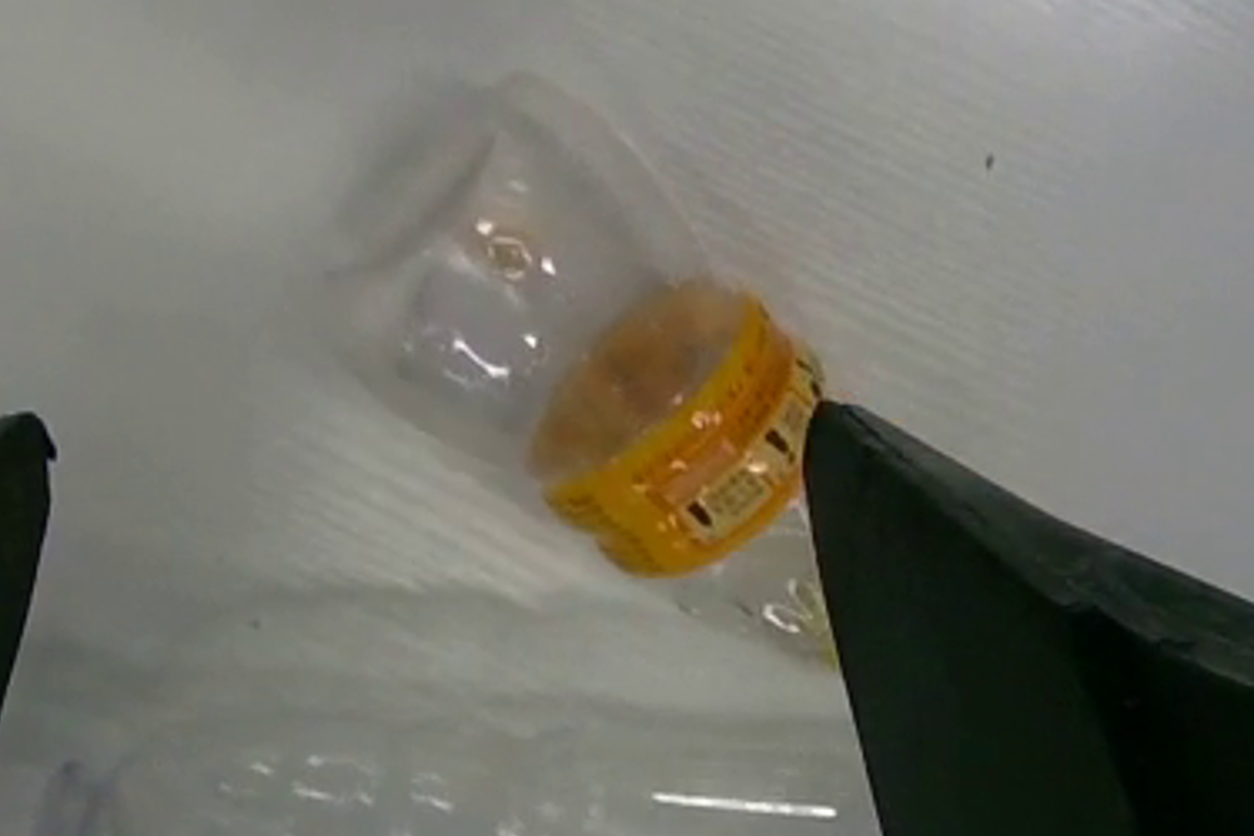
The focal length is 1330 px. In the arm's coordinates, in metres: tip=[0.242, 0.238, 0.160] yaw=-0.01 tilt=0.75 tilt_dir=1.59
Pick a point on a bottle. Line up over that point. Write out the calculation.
Bottle: pixel (526, 299)
Spot straight below the gripper: (466, 285)
Offset right in the picture ≈ 0.012 m
Offset up in the picture ≈ -0.004 m
Picture right, in the arm's axes = (cos(yaw), sin(yaw)) = (cos(-0.01), sin(-0.01)) = (1.000, -0.010)
Picture up, in the arm's axes = (-sin(yaw), cos(yaw)) = (0.010, 1.000)
Move = offset right × picture right + offset up × picture up = 0.012 × (1.000, -0.010) + (-0.004) × (0.010, 1.000) = (0.012, -0.004) m
Target = tip + move = (0.242, 0.238) + (0.012, -0.004) = (0.254, 0.234) m
Distance to move = √(0.012² + (-0.004)²) = 0.013 m
Lined up before the move (within 0.02 m)? 0.013 < 0.02, so yes
